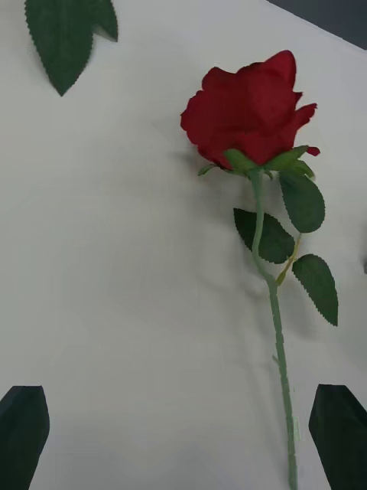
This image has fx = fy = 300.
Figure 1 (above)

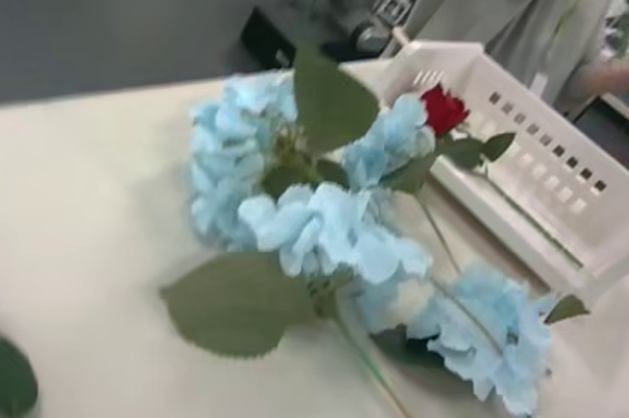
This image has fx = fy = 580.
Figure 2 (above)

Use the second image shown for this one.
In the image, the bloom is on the right.
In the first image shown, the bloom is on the right.
